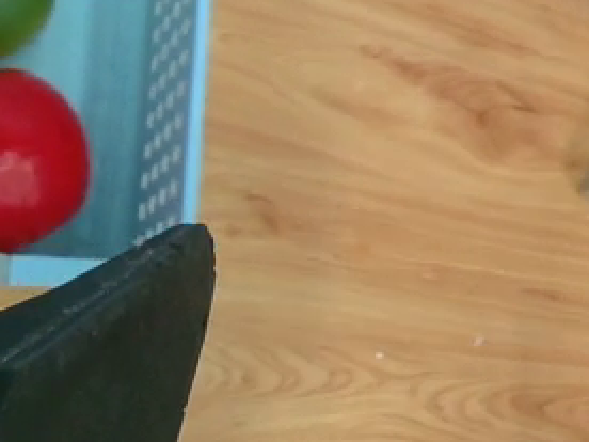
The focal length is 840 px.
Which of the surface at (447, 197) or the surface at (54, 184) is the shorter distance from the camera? The surface at (54, 184).
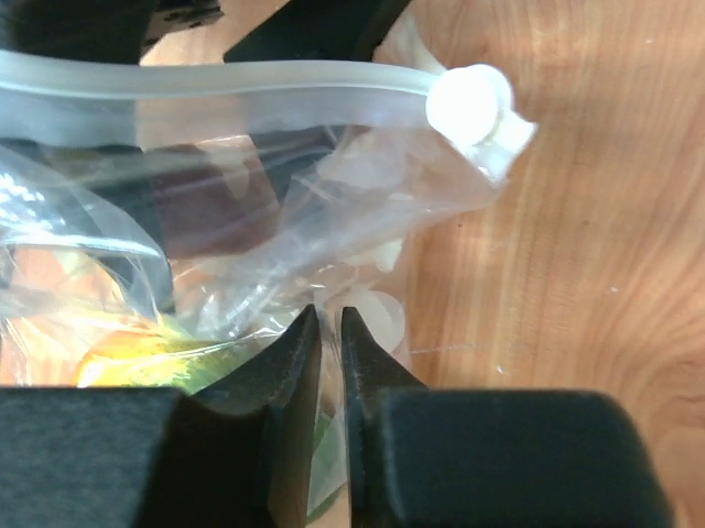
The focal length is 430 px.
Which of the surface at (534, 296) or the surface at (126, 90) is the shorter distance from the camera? The surface at (126, 90).
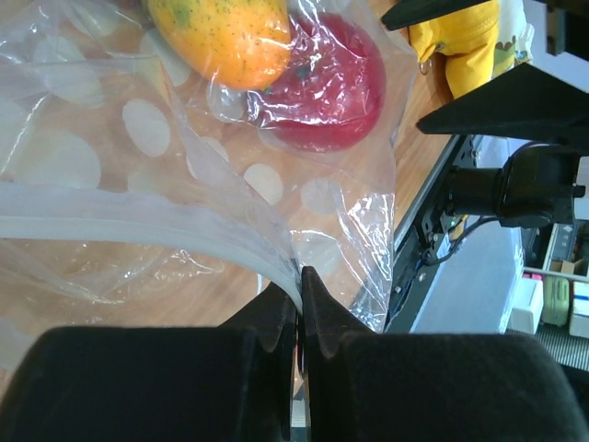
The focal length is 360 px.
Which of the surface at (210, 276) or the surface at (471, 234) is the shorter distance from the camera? The surface at (210, 276).
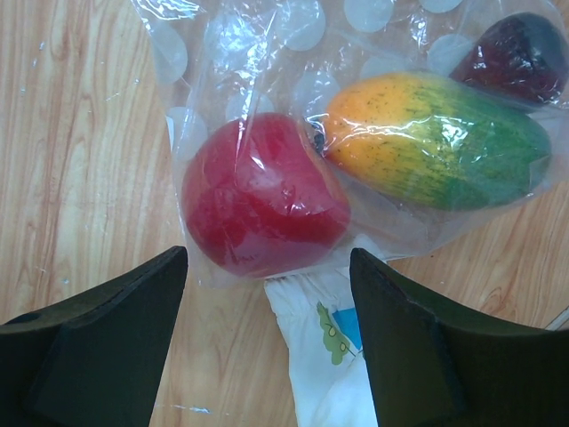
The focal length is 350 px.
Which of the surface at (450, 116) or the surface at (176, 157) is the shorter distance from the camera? The surface at (450, 116).
